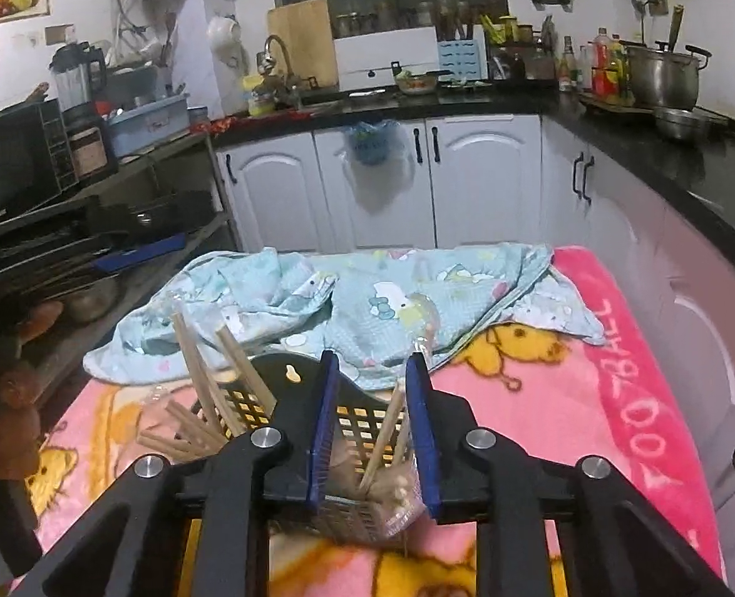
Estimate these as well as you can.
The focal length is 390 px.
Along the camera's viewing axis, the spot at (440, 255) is 637 mm out.
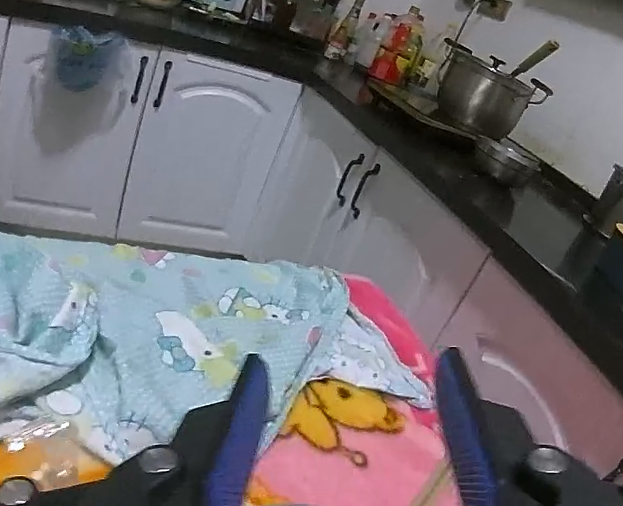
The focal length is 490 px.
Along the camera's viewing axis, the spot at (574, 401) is 521 mm out.
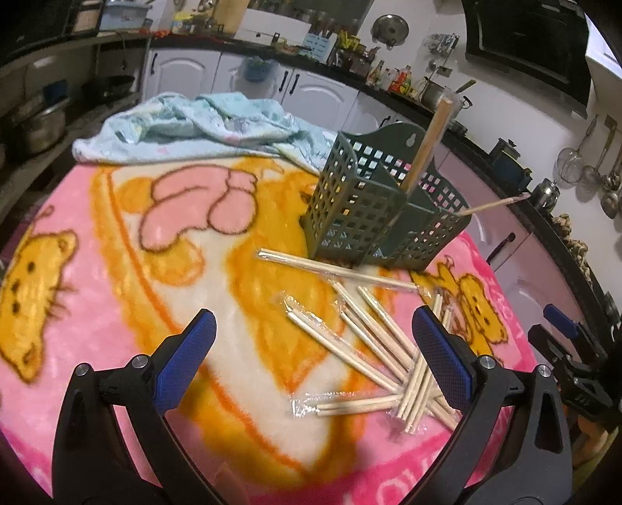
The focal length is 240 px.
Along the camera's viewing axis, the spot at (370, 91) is 1091 mm out.
